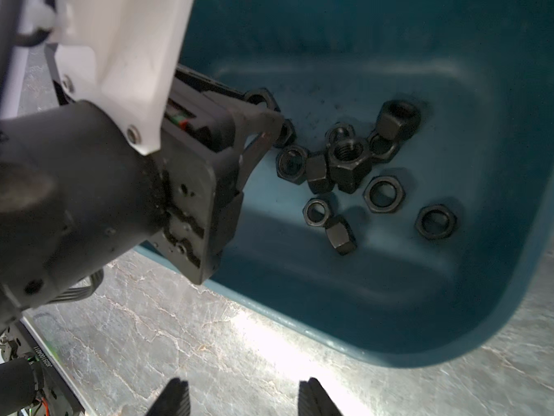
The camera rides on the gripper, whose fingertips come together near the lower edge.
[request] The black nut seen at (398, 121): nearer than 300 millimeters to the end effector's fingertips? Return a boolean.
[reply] True
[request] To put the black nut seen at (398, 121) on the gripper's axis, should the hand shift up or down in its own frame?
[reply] Up.
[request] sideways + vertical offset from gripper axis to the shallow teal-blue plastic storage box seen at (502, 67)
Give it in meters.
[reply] 0.123 meters to the right / 0.098 meters up.
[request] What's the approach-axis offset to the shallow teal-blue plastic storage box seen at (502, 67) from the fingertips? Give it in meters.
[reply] 0.089 meters.
